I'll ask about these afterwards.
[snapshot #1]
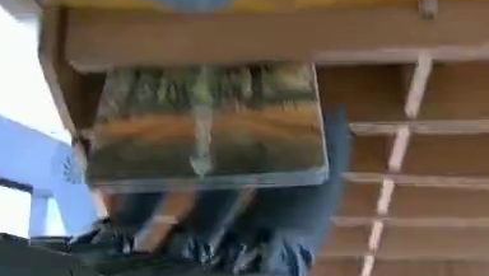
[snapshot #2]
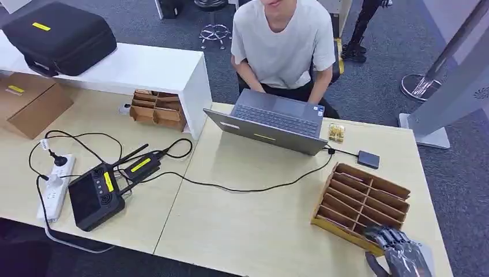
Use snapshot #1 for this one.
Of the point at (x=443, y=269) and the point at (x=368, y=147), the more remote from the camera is the point at (x=443, y=269).
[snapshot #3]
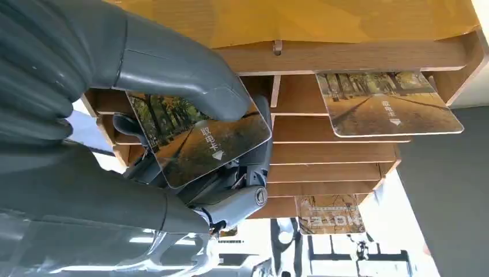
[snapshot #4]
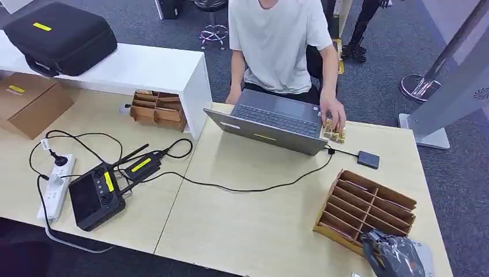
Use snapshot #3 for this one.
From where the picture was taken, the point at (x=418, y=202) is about 11.6 inches away.
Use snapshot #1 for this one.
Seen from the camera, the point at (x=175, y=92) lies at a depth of 5.6 inches.
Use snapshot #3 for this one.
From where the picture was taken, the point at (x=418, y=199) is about 11.7 inches away.
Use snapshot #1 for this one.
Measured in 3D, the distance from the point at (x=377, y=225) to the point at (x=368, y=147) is 1.7 inches.
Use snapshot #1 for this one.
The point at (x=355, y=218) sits 8.1 inches from the camera.
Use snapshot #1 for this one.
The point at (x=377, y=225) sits 8.6 inches from the camera.
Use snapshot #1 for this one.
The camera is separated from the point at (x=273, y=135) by 5.0 inches.
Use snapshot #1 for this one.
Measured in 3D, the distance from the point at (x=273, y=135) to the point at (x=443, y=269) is 6.2 inches.
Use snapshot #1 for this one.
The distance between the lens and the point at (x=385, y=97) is 6.7 inches.
